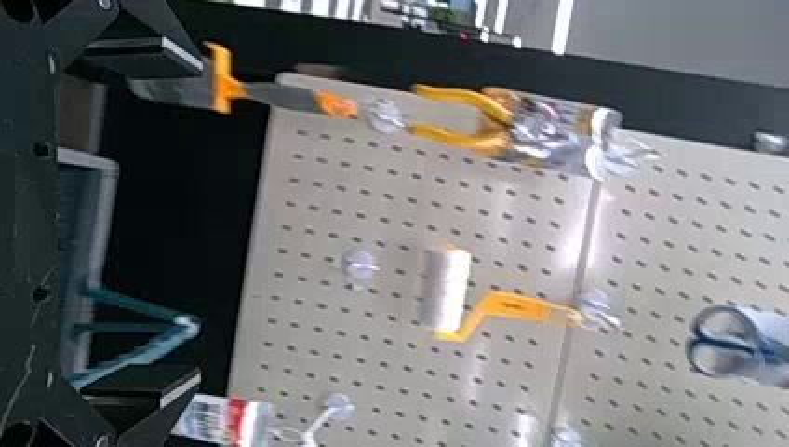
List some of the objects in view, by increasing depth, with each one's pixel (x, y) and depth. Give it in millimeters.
1. white paint roller: [447, 270], 379 mm
2. blue scissors: [726, 343], 391 mm
3. yellow handled pliers: [494, 140], 394 mm
4. clear suction cup hook: [380, 114], 464 mm
5. white pegboard: [704, 226], 479 mm
6. clear suction cup hook: [594, 306], 479 mm
7. clear suction cup hook: [360, 267], 480 mm
8. white pegboard: [348, 213], 487 mm

